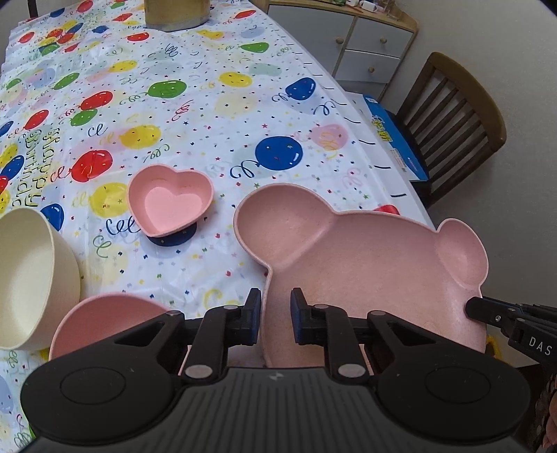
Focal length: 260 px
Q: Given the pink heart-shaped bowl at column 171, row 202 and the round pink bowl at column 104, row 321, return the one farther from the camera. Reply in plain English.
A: Looks like the pink heart-shaped bowl.
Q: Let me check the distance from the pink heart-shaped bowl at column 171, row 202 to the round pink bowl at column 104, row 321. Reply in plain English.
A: About 11.5 centimeters apart.
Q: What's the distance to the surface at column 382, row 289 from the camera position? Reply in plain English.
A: Somewhere near 18.6 centimeters.
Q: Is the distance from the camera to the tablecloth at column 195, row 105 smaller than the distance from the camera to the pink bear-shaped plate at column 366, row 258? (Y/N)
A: N.
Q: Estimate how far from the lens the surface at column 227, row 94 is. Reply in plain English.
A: Estimated at 28.5 centimeters.
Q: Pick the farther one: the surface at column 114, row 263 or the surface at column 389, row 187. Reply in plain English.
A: It's the surface at column 389, row 187.
